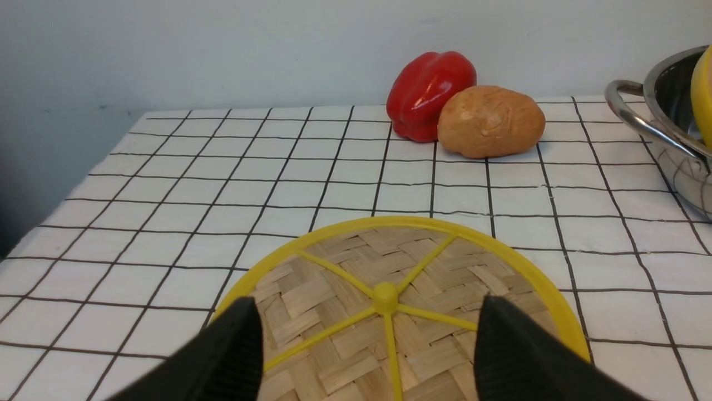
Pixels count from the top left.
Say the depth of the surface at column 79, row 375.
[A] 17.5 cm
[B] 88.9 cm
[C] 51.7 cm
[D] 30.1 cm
D
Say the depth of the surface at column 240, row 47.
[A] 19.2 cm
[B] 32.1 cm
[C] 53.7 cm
C
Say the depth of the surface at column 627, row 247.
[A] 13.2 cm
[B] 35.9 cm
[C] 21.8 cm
B
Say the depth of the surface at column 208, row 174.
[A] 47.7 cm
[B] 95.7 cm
A
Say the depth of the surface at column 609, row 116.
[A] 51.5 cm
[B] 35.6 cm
A
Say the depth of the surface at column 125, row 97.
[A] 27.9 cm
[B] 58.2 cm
B
